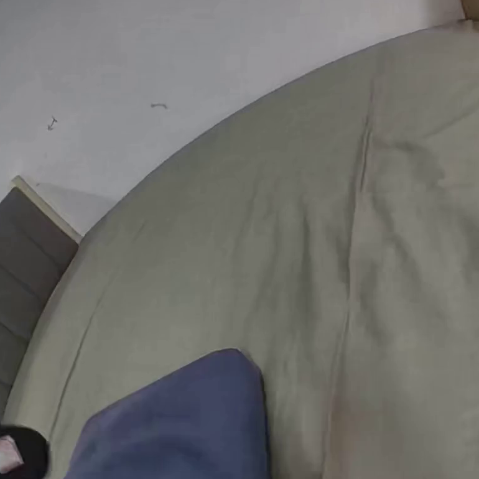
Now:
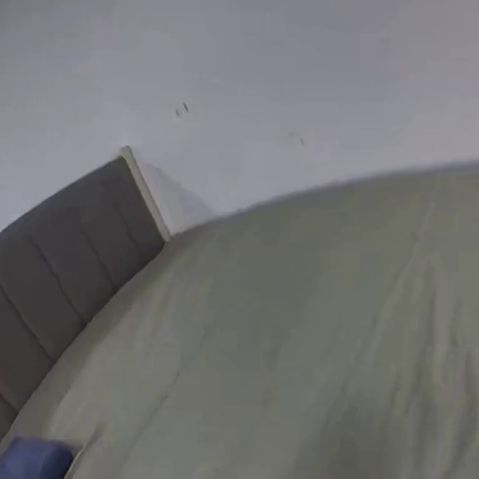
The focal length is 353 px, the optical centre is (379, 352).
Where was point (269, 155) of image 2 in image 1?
[140, 130]
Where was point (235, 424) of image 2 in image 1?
[113, 354]
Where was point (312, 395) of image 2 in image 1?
[161, 304]
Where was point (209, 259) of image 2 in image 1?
[106, 240]
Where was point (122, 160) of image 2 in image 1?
[17, 189]
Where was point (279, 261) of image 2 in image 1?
[153, 214]
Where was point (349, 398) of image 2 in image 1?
[184, 293]
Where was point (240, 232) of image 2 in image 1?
[130, 207]
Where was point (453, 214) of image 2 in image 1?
[295, 113]
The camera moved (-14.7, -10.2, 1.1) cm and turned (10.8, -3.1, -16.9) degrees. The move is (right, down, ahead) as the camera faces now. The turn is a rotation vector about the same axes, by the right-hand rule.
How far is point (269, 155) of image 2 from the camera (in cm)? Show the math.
Match in image 1: (140, 130)
Lens distortion: too large to triangulate
Estimated depth ≈ 93.7 cm
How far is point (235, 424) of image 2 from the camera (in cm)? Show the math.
Match in image 1: (113, 354)
Lens distortion: too large to triangulate
Estimated depth ≈ 36.7 cm
